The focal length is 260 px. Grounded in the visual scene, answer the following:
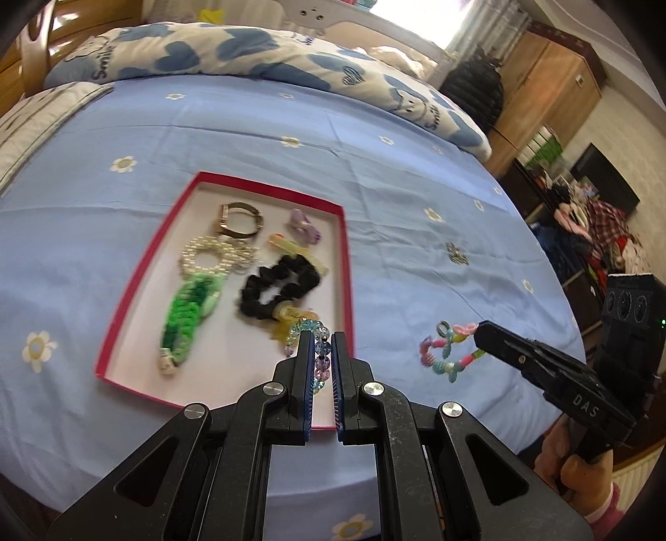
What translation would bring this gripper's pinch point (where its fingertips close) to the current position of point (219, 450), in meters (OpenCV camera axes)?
(-0.031, 0.019, -0.070)

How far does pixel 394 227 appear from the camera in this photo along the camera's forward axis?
1.353 ft

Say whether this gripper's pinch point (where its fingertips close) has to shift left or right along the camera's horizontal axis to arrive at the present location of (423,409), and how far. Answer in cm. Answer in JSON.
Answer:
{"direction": "right", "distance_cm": 3.4}

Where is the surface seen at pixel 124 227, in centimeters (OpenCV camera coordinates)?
(-23.5, -5.5, 23.6)

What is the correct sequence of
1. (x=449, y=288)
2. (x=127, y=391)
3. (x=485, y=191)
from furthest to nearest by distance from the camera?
(x=485, y=191) > (x=449, y=288) > (x=127, y=391)

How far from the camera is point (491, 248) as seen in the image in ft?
1.74

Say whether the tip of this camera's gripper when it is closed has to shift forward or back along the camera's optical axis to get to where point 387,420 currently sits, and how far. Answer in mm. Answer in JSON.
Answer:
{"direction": "back", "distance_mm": 66}

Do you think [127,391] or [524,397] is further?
[524,397]

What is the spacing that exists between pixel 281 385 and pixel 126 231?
0.28 meters

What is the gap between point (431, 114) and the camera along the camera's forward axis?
0.84 meters

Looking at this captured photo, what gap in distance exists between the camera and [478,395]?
0.26 meters

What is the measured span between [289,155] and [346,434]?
452 millimetres

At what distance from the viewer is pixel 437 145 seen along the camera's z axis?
33.74 inches

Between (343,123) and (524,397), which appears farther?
(343,123)

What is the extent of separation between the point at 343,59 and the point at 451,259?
0.83 meters

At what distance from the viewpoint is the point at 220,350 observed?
207mm

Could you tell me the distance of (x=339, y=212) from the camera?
35.4 centimetres

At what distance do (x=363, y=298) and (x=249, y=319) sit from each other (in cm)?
13.7

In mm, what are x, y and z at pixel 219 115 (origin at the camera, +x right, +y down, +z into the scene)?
(-217, -337, 441)

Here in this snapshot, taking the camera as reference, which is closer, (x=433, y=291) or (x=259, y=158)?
(x=433, y=291)

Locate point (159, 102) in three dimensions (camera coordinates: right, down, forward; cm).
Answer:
(-37.9, -40.0, 41.0)

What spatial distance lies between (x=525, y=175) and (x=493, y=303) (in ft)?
6.42

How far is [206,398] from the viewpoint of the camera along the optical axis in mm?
176

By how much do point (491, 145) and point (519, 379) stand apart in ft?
7.64

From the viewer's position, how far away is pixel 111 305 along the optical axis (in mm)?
185

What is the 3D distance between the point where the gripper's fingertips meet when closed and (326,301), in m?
0.15

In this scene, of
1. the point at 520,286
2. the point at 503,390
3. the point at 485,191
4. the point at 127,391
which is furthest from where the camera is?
the point at 485,191
